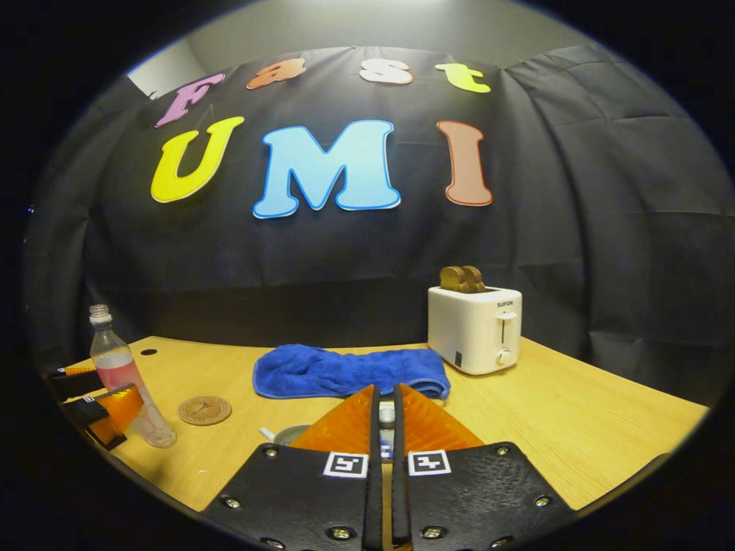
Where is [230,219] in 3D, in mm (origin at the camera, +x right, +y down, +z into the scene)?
(-361, -168, 555)

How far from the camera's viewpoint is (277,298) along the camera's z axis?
58.1 centimetres

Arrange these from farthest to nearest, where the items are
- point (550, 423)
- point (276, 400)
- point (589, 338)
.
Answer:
1. point (589, 338)
2. point (276, 400)
3. point (550, 423)

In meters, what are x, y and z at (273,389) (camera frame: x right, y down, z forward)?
(-0.158, 0.211, 0.340)

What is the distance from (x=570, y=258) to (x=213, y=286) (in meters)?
0.974

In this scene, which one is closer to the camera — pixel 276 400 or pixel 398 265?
pixel 276 400

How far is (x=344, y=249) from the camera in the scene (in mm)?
586

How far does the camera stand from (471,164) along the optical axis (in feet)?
2.041

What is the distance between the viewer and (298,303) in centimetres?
58.5

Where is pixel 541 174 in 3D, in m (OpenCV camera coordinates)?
(0.544, -0.375, 0.566)

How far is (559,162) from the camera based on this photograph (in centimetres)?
50.6

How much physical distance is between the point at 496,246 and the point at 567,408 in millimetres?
538

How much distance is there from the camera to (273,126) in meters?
0.567

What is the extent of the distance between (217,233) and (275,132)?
372mm

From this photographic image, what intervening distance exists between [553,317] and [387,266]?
1.674ft

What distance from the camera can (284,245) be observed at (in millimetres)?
573

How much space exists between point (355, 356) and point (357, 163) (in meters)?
0.531

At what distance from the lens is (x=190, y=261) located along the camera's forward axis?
547mm

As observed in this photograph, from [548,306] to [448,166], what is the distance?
1.797ft

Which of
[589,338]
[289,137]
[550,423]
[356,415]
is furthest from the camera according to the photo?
[289,137]

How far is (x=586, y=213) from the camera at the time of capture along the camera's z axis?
443mm

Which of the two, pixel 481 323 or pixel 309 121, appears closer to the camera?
pixel 481 323

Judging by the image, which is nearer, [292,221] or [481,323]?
[481,323]
